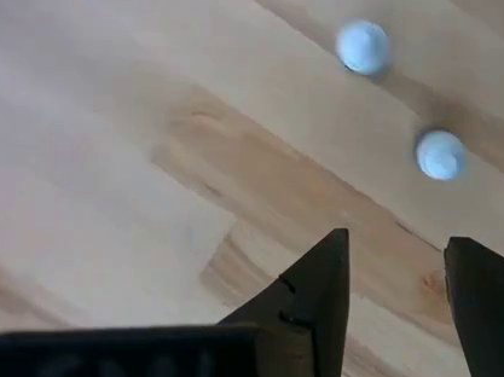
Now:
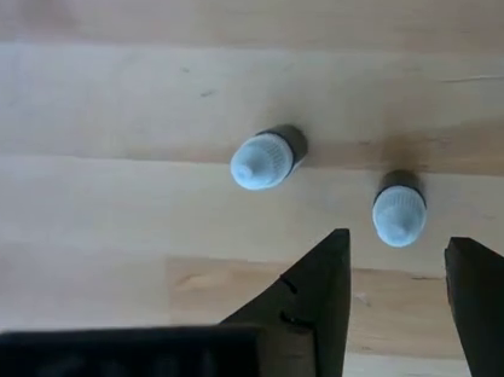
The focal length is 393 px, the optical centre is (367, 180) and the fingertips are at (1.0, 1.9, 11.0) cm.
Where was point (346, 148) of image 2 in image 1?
[411, 85]
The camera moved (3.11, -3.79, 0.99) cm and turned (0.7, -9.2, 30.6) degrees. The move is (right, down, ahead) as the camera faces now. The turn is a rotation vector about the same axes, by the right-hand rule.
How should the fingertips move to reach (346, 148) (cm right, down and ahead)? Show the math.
Match in image 1: (411, 85)
Lens distortion: small
Without the rotation = (411, 85) rotated by (-0.7, 9.2, -30.6) degrees = (418, 62)
Shift in y = 62 - 148 = -86 px
Pixels from centre = 62 - 180 = -118 px
Depth = (focal length · move down - pixels from centre · move ahead) / shift = (393 · (-3.79) - (-118) · 0.99) / (-86) = (-1489.47 - (-116.82)) / (-86) = -1372.65 / (-86) = 16.0 cm
Right of the camera = (x - centre x) · depth / focal length = (346 - 367) · 16.0 / 393 = -0.9 cm
Down from the camera = (y - centre y) · depth / focal length = (148 - 180) · 16.0 / 393 = -1.3 cm
From the fingertips = (right, down, depth) - fingertips = (-0.9, -1.3, 16.0) - (1.0, 1.9, 11.0) = (-1.9, -3.2, 5.0) cm
Between the fingers? no
